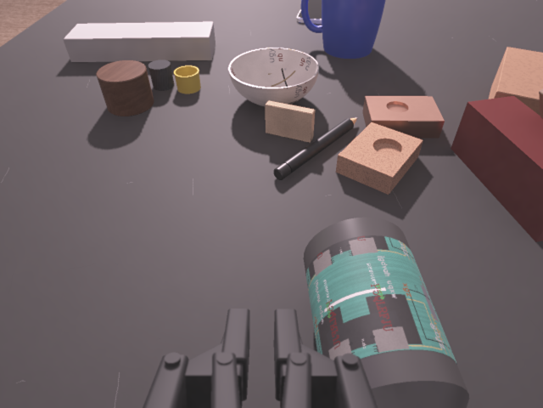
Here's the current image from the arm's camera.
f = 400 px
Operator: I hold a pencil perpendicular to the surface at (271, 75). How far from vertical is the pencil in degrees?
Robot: 43
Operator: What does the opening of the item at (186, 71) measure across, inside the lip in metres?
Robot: 0.027
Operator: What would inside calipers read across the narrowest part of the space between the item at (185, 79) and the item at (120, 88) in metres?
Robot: 0.033
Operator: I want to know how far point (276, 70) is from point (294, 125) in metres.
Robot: 0.126
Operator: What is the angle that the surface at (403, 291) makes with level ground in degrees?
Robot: 17
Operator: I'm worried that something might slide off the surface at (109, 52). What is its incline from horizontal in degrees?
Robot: 90
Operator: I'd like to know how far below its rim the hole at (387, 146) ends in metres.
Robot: 0.006
